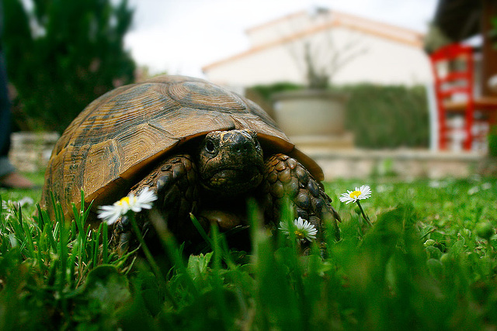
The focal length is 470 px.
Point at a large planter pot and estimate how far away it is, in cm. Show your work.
Position in the image: (311, 112)
Edge pixels: (274, 111), (344, 115)
Span in the image = sqrt((344 - 274)^2 + (115 - 111)^2) = 70 px
Real span: about 70.0 cm
Distance = focal length * real span / span in the image = 470 * 70.0 / 70 = 470.0 cm
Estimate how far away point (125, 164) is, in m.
1.478
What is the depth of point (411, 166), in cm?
423.3
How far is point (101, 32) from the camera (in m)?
5.456
